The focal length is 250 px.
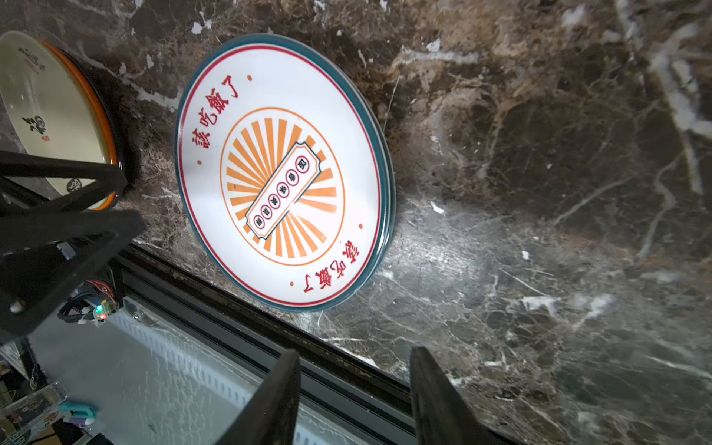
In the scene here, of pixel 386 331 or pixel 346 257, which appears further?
pixel 386 331

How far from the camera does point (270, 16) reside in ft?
0.548

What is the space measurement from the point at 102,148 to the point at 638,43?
0.370 m

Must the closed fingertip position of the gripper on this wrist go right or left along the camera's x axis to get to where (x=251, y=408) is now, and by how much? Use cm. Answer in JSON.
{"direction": "left", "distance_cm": 2.7}

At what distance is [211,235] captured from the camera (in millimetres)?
215

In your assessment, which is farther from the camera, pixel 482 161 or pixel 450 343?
pixel 450 343

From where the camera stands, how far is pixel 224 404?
319 millimetres

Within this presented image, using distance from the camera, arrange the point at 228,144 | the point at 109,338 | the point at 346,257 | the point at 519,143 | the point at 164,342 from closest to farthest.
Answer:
the point at 519,143 < the point at 346,257 < the point at 228,144 < the point at 164,342 < the point at 109,338

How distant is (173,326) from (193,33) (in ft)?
1.012

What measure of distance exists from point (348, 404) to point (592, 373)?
19.1 centimetres

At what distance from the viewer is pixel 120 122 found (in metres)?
0.249

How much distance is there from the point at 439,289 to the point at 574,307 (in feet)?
0.251

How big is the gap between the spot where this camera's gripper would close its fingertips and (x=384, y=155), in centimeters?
9.6

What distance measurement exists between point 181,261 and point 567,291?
34.5cm

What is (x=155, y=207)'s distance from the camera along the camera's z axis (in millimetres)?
267

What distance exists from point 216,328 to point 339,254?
206 mm

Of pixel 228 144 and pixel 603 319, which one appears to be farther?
pixel 228 144

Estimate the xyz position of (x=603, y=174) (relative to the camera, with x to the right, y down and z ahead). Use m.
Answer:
(0.126, -0.022, 0.126)

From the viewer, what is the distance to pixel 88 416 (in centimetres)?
52.1

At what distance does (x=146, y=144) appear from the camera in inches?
9.62

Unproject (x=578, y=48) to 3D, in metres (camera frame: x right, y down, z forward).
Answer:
(0.105, -0.076, 0.117)

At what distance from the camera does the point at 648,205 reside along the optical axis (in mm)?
123

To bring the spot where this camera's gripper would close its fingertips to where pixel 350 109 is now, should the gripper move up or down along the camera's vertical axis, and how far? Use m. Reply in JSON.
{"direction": "up", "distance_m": 0.107}

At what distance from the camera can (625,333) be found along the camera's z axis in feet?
0.466

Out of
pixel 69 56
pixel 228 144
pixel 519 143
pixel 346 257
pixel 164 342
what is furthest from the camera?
pixel 164 342

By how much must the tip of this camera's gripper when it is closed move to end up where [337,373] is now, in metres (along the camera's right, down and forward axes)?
(-0.017, 0.085, 0.142)

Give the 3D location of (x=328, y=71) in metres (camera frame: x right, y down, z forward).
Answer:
(-0.015, -0.075, 0.134)
